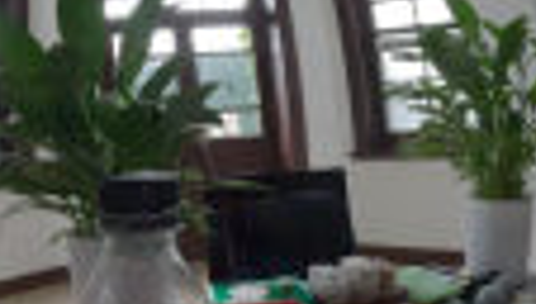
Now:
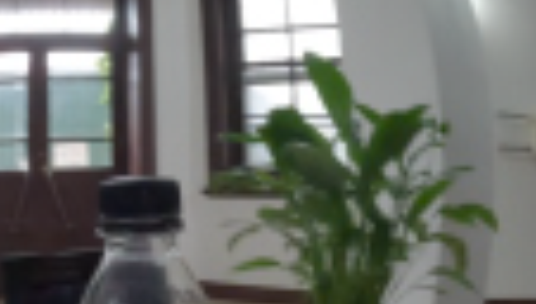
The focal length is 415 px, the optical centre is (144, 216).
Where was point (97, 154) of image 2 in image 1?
[248, 123]
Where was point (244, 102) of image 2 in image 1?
[380, 68]
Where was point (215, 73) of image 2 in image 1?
[351, 41]
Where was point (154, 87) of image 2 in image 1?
[296, 56]
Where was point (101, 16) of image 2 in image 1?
out of view
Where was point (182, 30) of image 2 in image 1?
[316, 1]
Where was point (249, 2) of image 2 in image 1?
out of view
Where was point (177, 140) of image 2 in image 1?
[323, 105]
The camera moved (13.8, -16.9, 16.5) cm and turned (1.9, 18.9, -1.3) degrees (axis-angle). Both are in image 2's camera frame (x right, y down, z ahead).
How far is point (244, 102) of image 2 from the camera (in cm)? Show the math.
Match in image 1: (380, 68)
Lens distortion: too large to triangulate
Depth by eye ≈ 339.9 cm
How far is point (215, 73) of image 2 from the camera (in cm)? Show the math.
Match in image 1: (351, 41)
Lens distortion: too large to triangulate
Depth by eye ≈ 326.0 cm
